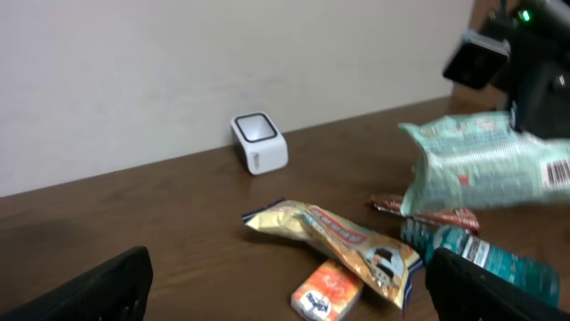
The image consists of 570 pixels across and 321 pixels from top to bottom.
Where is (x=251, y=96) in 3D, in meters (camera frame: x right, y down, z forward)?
(-0.082, -0.149, 0.671)

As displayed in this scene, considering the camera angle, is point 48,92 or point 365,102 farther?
point 365,102

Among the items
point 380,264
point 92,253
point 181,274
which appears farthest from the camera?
point 92,253

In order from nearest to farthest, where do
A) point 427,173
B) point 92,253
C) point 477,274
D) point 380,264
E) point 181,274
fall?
point 477,274, point 427,173, point 380,264, point 181,274, point 92,253

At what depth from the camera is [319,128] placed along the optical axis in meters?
0.779

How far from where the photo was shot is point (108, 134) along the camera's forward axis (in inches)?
22.29

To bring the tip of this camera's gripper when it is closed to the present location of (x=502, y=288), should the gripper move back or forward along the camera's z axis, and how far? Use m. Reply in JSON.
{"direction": "back", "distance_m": 0.030}

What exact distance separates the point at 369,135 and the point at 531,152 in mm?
563

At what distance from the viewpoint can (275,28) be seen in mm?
629

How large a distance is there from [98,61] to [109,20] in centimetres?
7.4

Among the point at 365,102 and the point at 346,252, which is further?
the point at 365,102

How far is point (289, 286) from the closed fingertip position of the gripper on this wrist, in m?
0.297

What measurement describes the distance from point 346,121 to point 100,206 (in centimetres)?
62.0

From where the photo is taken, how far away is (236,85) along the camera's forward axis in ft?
2.110

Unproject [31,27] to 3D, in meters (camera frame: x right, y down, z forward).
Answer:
(-0.403, -0.211, 0.452)

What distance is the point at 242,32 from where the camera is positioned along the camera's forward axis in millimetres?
602

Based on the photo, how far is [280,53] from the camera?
0.660 metres

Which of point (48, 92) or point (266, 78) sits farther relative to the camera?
point (266, 78)

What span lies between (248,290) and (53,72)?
1.592ft

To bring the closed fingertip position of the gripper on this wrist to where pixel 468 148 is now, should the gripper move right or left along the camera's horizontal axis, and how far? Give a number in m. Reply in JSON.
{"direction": "right", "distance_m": 0.128}

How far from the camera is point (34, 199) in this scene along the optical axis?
522 millimetres

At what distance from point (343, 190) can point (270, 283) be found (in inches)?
9.31

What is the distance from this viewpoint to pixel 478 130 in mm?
206

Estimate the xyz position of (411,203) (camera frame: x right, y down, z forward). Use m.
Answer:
(0.101, 0.035, 0.234)

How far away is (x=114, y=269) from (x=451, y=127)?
227 mm

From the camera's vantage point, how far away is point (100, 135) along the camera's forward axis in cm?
56.1

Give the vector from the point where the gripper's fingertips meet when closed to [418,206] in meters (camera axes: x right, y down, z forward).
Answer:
(0.103, 0.002, 0.130)
